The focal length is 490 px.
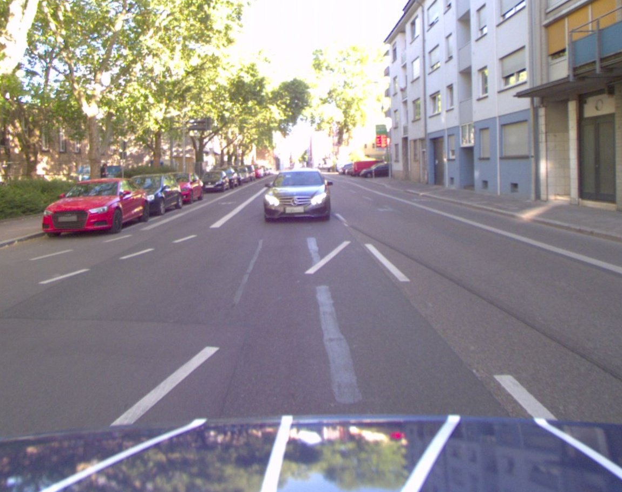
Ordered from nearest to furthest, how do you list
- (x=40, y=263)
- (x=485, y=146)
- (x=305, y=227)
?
(x=40, y=263)
(x=305, y=227)
(x=485, y=146)

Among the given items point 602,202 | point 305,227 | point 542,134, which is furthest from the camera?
point 542,134

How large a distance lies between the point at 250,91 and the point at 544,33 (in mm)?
19411

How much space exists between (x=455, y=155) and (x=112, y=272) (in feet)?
74.8

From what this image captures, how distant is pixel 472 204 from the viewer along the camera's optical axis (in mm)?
18871

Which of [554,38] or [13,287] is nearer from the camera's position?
[13,287]

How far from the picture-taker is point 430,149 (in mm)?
31915

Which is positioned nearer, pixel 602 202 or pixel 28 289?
pixel 28 289

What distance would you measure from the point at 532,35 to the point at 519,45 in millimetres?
1569

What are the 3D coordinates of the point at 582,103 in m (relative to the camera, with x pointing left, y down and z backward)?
(-8.16, -4.34, -14.78)

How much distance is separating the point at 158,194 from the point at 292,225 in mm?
5869

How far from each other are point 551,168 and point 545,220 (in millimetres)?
4261

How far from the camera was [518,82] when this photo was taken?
18957 millimetres

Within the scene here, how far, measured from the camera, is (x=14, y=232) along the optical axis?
1331 centimetres

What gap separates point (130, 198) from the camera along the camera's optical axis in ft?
44.5

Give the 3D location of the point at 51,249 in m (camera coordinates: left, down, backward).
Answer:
(5.90, 0.04, -11.04)

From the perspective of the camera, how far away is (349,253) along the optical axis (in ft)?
30.7

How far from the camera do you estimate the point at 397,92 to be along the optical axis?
4022 cm

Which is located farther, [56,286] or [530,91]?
[530,91]

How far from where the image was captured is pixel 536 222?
13.5 meters

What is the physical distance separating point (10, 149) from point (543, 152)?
40.4 meters

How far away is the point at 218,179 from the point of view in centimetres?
3142

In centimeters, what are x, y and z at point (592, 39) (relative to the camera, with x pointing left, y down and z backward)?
(-680, -501, -1161)
